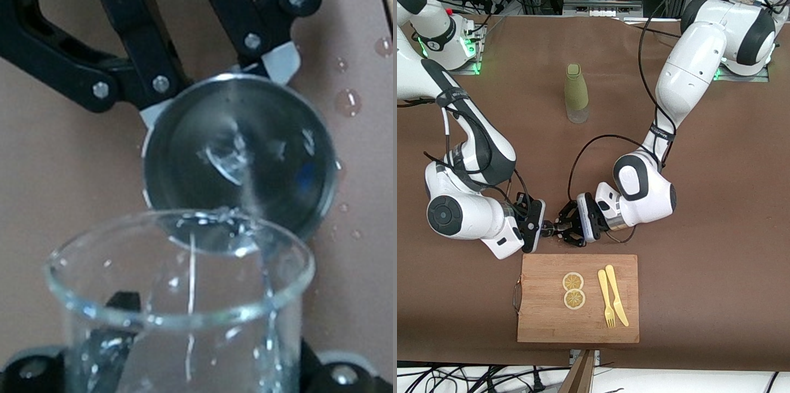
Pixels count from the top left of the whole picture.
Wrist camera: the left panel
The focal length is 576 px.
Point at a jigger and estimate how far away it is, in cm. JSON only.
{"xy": [239, 157], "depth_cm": 15.6}
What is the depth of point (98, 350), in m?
0.113
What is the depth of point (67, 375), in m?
0.112
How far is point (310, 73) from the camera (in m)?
0.261
